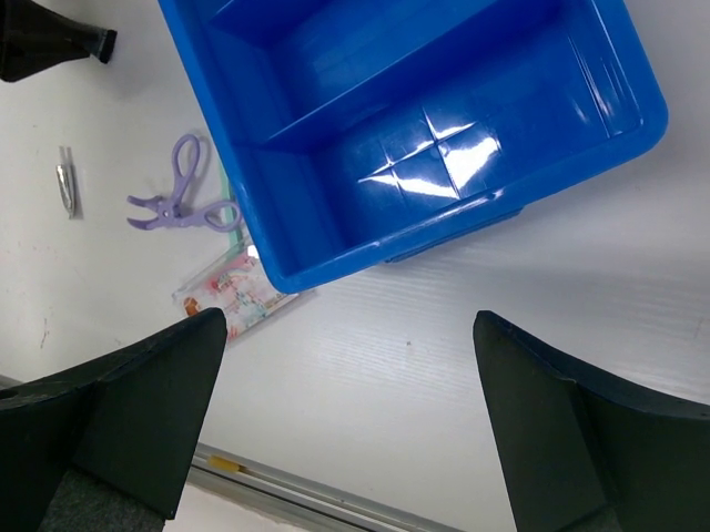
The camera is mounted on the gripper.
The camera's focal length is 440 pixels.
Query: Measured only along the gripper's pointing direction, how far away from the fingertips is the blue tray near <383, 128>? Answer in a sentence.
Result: Projected onto the approach axis, the distance from the fingertips to the blue tray near <383, 128> comes to 6.8 in.
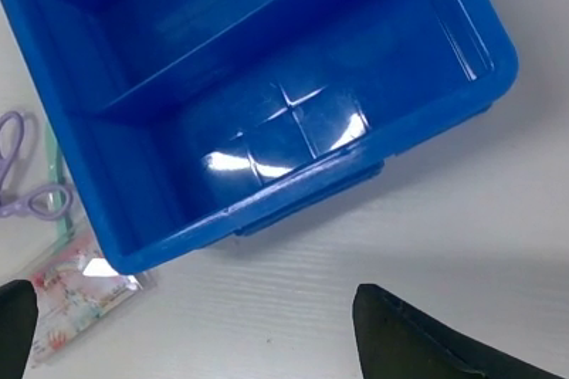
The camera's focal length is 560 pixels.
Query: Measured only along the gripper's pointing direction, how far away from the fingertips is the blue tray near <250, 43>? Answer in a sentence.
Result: Projected onto the approach axis, the distance from the fingertips to the blue tray near <250, 43> comes to 7.2 in.
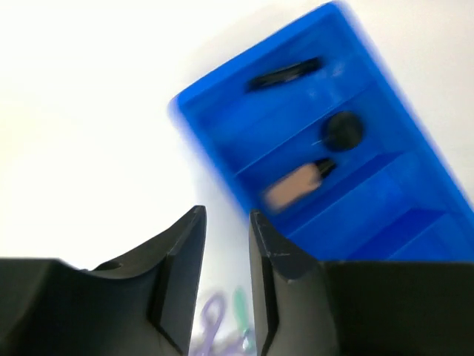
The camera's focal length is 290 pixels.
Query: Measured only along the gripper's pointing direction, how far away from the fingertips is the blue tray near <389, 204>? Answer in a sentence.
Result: Projected onto the approach axis, the distance from the fingertips to the blue tray near <389, 204> comes to 5.0 in.
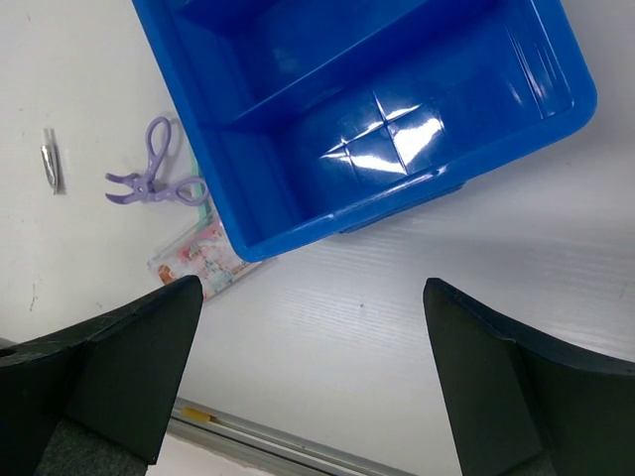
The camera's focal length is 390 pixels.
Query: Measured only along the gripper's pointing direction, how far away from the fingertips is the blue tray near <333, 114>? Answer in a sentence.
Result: Projected onto the approach axis, the distance from the fingertips to the blue tray near <333, 114> comes to 6.7 in.
